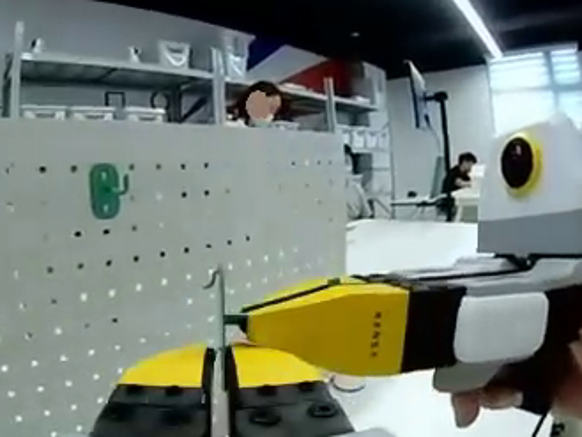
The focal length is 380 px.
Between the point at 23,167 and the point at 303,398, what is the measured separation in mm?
247

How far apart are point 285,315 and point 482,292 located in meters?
0.061

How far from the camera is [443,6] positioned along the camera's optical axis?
3.573m

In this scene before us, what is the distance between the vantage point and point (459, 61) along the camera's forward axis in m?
5.260

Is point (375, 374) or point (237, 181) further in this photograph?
point (237, 181)

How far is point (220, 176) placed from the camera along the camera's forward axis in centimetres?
35.7

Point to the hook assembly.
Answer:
[220,308]

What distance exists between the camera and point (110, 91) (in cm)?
254.0

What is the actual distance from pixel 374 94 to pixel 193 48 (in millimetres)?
2613

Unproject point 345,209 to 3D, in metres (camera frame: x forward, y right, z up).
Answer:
(0.538, 0.079, 0.012)

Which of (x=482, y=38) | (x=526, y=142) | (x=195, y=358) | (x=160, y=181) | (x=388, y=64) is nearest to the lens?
(x=195, y=358)

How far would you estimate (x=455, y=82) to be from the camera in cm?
530.7

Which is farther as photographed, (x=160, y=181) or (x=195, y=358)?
(x=160, y=181)

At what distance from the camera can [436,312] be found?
0.339ft

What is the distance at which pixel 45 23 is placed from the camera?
2.074 meters

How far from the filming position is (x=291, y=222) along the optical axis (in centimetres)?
44.5

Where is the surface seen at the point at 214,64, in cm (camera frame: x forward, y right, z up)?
(255.6, -53.8, 113.3)

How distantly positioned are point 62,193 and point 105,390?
178 mm
